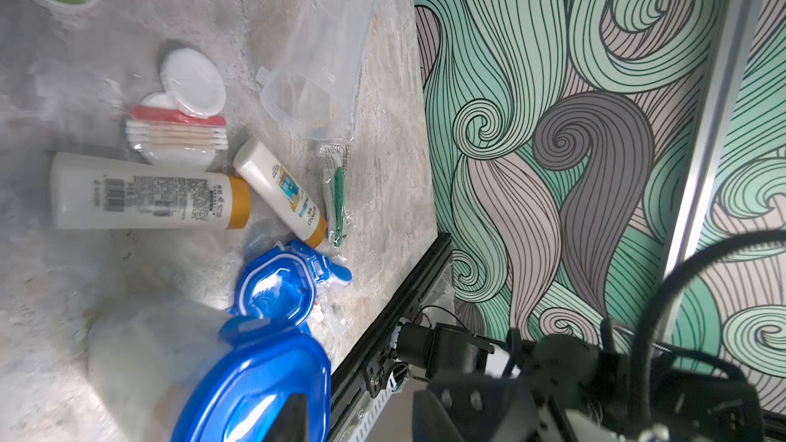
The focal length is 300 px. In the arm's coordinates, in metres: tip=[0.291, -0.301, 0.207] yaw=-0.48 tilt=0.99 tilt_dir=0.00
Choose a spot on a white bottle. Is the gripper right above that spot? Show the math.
White bottle: pixel (142, 198)
Going straight down, the gripper lands at: (256, 353)
Gap right in the picture ~ -0.001 m
Gap up in the picture ~ 0.065 m
Picture right, in the arm's axes = (cos(yaw), sin(yaw)) = (cos(-0.48), sin(-0.48)) = (0.887, -0.462)
Picture up, in the arm's axes = (-sin(yaw), cos(yaw)) = (0.462, 0.887)
Move = gap right * picture right + gap up * picture up = -0.001 * (0.887, -0.462) + 0.065 * (0.462, 0.887) = (0.029, 0.058) m
New position = tip + move = (0.291, -0.301) + (0.029, 0.058) = (0.320, -0.243) m
Length of the move = sqrt(0.029**2 + 0.058**2) = 0.065 m
Lined up (within 0.02 m)? 0.065 >= 0.02, so no
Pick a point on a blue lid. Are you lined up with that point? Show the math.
Blue lid: pixel (252, 412)
Going straight down, the gripper lands at: (256, 353)
Gap right in the picture ~ -0.003 m
Gap up in the picture ~ -0.023 m
Picture right, in the arm's axes = (cos(yaw), sin(yaw)) = (cos(-0.48), sin(-0.48)) = (0.887, -0.462)
Picture up, in the arm's axes = (-sin(yaw), cos(yaw)) = (0.462, 0.887)
Move = gap right * picture right + gap up * picture up = -0.003 * (0.887, -0.462) + (-0.023) * (0.462, 0.887) = (-0.013, -0.019) m
New position = tip + move = (0.291, -0.301) + (-0.013, -0.019) = (0.278, -0.320) m
Length of the move = sqrt((-0.013)**2 + (-0.019)**2) = 0.023 m
Lined up (within 0.02 m)? 0.023 >= 0.02, so no
